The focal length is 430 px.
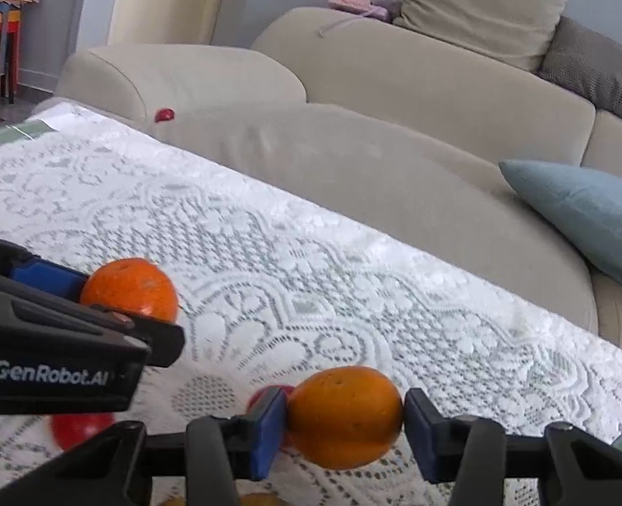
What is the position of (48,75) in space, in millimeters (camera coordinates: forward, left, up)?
(1993, 1490, 1026)

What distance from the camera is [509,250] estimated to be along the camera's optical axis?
0.502 meters

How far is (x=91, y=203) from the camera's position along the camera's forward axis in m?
0.362

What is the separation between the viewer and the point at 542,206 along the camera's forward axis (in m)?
0.602

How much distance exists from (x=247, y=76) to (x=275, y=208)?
0.655 m

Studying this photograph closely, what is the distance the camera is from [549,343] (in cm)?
33.4

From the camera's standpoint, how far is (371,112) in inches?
44.19

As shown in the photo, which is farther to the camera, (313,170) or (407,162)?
(407,162)

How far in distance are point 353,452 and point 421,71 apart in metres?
1.131

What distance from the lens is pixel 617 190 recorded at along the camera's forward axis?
550 millimetres

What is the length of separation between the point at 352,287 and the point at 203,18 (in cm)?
294.4

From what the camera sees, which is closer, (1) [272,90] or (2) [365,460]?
(2) [365,460]

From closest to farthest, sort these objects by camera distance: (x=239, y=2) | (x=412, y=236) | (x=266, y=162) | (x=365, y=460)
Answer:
(x=365, y=460) → (x=412, y=236) → (x=266, y=162) → (x=239, y=2)

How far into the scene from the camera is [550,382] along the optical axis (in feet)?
0.928

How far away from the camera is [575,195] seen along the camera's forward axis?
1.824ft

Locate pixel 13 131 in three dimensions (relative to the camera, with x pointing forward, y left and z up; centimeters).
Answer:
(49.0, 41.8, 17.9)

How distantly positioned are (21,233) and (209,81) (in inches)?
25.79

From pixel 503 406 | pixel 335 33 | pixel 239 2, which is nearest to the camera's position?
pixel 503 406

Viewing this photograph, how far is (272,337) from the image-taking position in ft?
0.863

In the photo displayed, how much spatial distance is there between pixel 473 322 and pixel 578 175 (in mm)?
419

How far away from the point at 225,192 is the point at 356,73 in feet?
2.757

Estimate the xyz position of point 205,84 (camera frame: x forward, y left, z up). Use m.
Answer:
(0.841, 0.221, 0.350)
